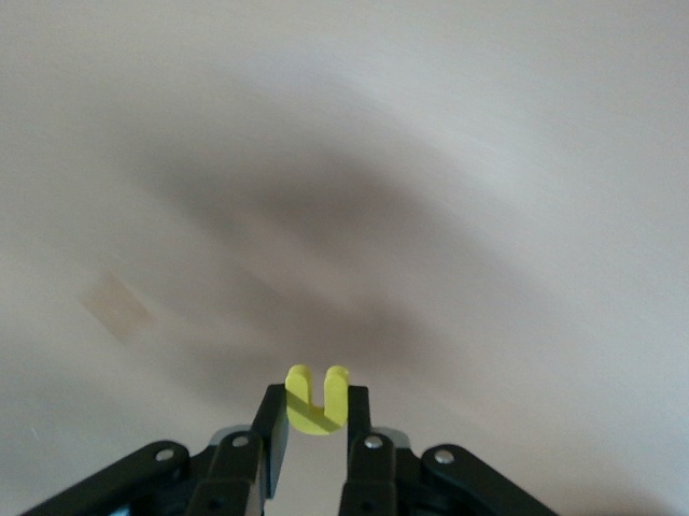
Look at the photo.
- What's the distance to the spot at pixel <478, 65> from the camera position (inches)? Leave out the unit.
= 6.4
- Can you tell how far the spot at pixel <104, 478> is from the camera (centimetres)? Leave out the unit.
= 10.1
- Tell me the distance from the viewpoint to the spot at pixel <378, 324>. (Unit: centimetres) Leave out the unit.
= 19.3
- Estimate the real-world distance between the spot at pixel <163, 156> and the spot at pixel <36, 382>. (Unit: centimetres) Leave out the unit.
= 13.8
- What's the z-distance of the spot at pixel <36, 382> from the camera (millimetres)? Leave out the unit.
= 211
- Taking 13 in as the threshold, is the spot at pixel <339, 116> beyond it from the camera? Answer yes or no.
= No
